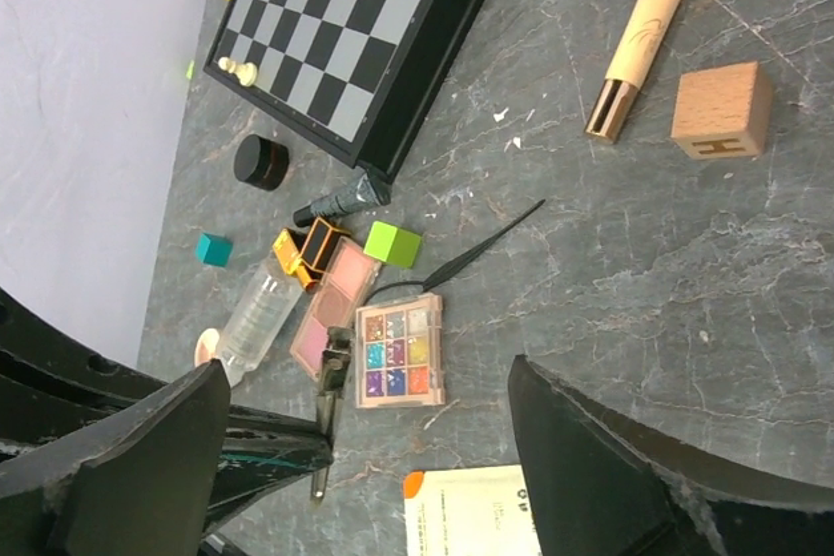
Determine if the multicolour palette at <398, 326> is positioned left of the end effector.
nope
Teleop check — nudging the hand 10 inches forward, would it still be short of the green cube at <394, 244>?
nope
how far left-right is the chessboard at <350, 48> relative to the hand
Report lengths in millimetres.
16 to the left
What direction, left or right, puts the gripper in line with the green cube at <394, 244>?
right
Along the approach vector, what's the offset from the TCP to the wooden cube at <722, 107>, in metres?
0.135
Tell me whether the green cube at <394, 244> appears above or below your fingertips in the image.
above
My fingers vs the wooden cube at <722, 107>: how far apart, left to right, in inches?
5.8 to the right
